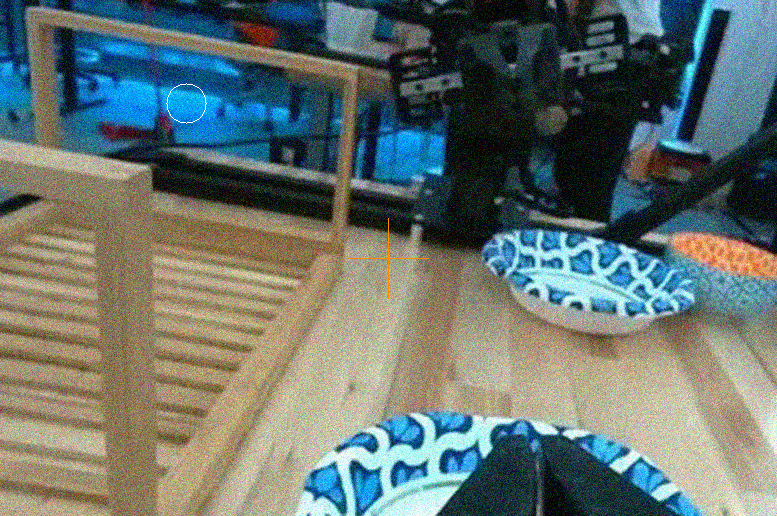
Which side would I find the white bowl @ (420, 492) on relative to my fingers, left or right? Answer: left
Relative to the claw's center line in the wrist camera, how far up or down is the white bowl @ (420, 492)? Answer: down 13.2 cm
